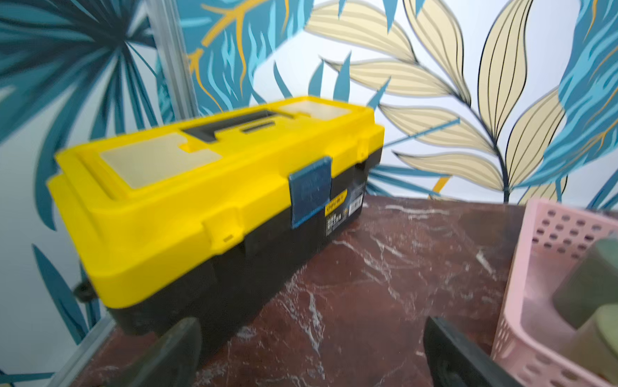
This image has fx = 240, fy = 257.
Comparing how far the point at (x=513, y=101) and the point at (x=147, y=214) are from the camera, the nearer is the point at (x=147, y=214).
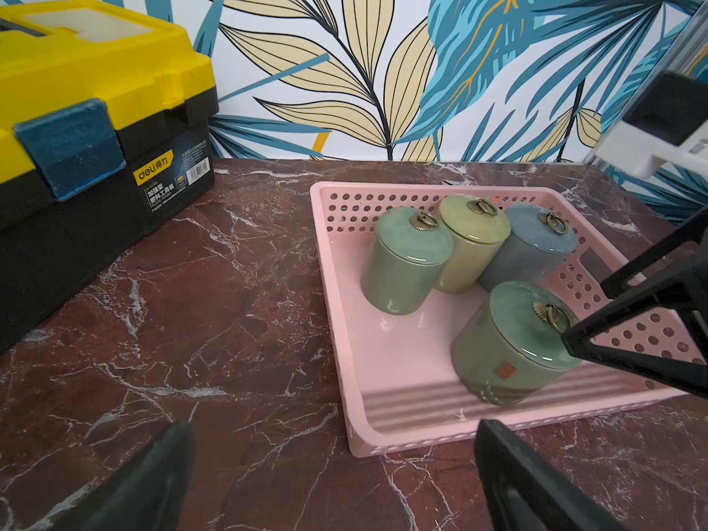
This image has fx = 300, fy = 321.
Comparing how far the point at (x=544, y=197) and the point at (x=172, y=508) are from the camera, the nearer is the point at (x=172, y=508).
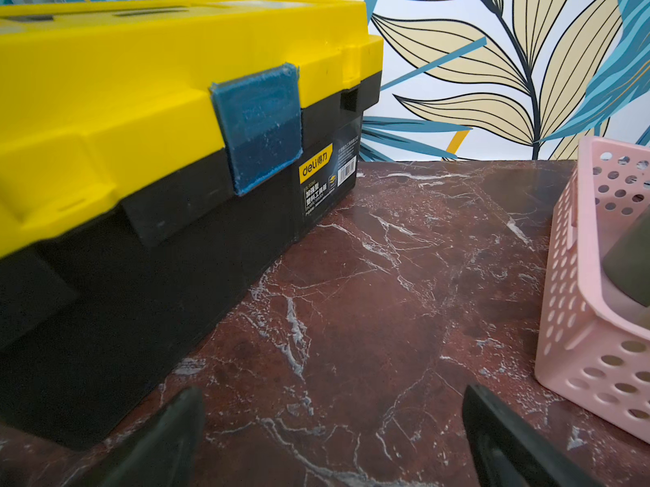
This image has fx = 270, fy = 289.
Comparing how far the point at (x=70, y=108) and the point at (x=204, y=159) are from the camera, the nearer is the point at (x=70, y=108).
